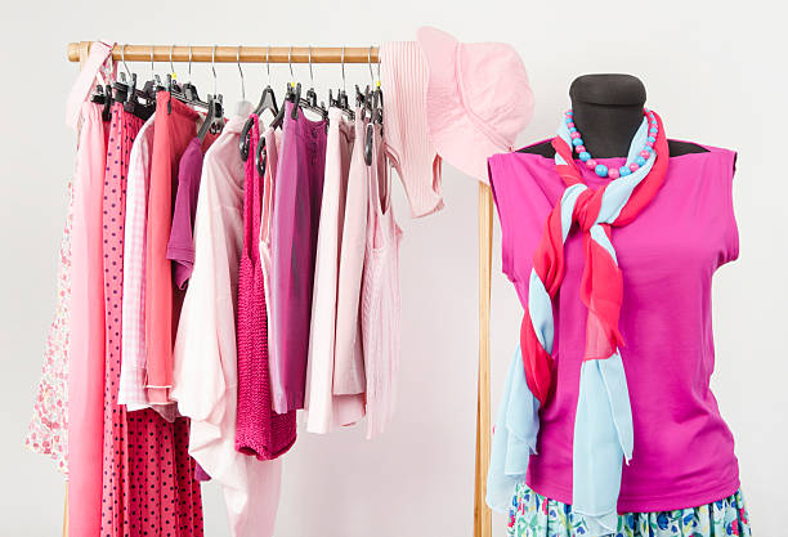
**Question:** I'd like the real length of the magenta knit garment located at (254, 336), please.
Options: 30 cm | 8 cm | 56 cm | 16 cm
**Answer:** 56 cm

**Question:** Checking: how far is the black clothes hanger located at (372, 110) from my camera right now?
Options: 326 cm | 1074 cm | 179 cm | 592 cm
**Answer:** 179 cm

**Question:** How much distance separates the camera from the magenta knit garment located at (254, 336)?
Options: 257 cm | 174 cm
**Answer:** 174 cm

